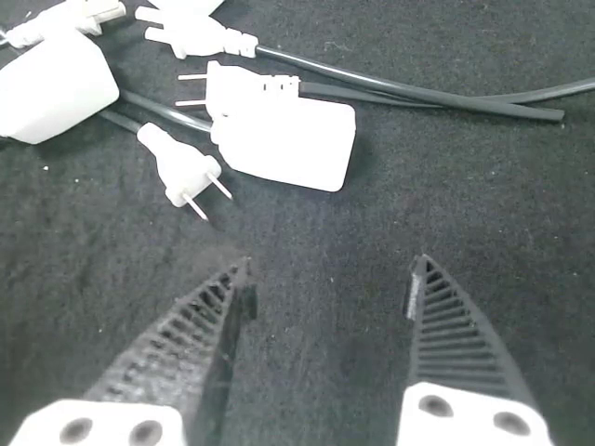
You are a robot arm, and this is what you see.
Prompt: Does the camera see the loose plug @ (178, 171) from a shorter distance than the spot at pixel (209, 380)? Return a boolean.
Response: False

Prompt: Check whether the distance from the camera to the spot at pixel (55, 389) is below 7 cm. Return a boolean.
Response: False

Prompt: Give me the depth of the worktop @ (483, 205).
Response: 16.4 cm.

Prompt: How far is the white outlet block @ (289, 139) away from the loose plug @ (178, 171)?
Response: 4.7 cm.

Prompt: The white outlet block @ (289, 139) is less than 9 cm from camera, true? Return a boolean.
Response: False

